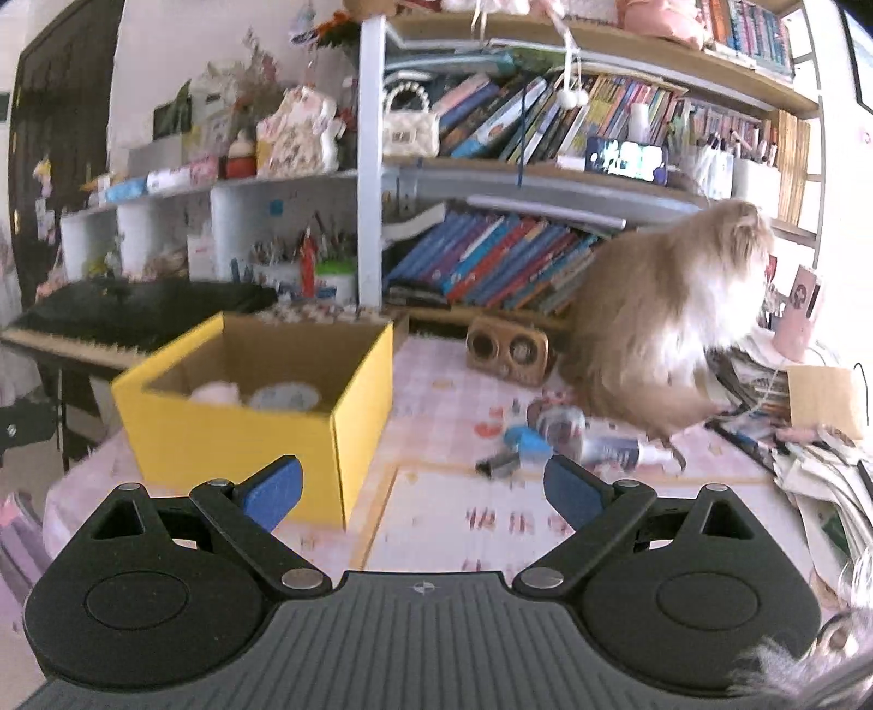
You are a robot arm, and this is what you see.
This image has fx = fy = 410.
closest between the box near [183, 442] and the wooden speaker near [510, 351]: The box
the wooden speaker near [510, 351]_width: 8.4 cm
